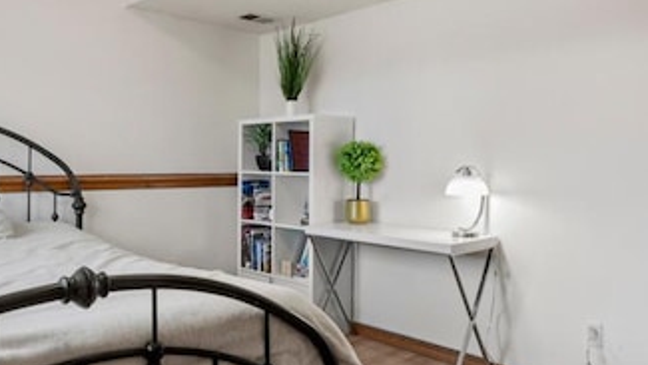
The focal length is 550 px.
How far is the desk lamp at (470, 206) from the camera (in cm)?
280.1
